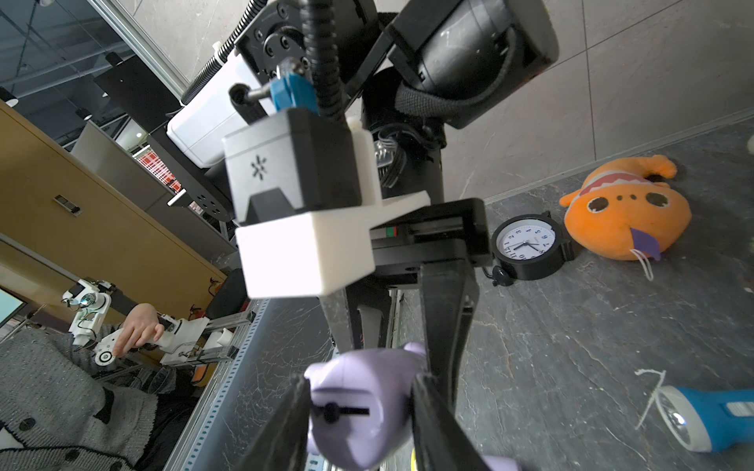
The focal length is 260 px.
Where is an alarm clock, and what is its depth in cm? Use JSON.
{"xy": [532, 247], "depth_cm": 42.7}
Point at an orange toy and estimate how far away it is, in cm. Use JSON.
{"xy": [626, 213], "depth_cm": 32.5}
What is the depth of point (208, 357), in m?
0.816
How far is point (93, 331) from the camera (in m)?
0.689
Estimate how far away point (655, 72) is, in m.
0.450
